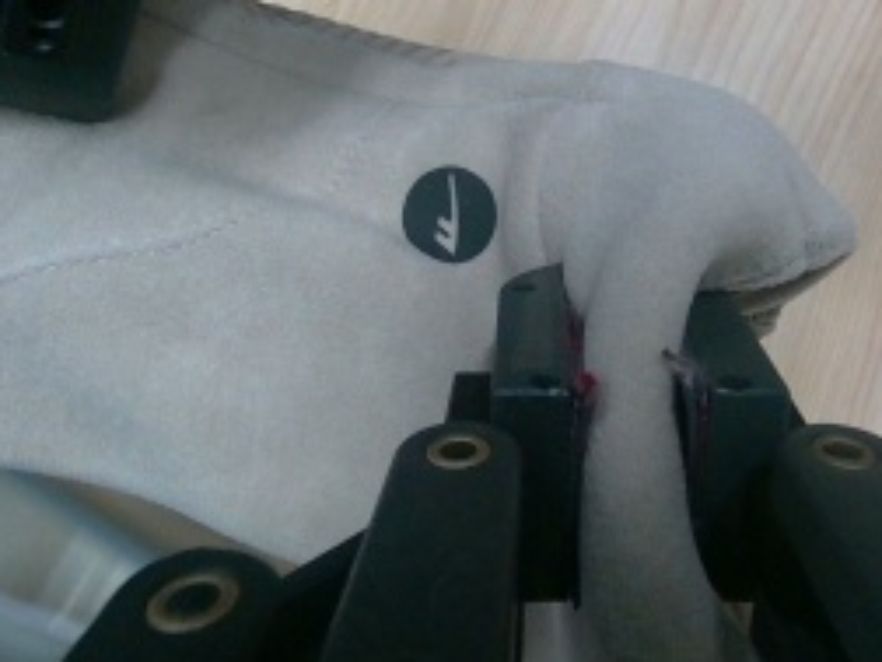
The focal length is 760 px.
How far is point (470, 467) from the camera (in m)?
0.067
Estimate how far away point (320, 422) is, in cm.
10.3
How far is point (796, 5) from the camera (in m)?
0.276
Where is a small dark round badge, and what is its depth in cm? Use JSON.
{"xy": [449, 211], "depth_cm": 11.6}
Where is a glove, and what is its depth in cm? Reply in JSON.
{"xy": [155, 302], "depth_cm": 10.5}
